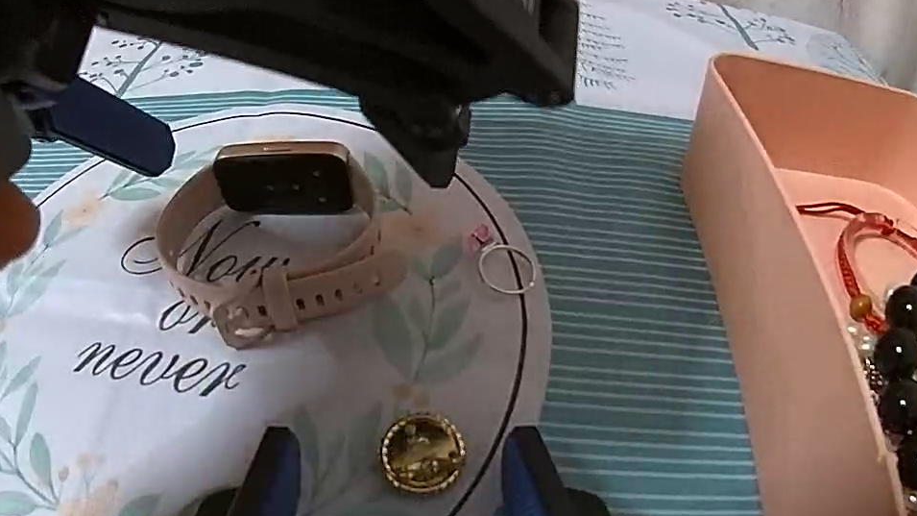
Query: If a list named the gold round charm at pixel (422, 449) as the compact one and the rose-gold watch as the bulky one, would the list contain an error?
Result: no
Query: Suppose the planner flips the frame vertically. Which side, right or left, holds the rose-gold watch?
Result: left
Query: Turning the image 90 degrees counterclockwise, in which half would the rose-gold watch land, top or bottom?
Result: bottom
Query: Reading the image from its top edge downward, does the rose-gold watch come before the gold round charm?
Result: yes
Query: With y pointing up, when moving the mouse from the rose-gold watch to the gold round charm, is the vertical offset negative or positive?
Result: negative
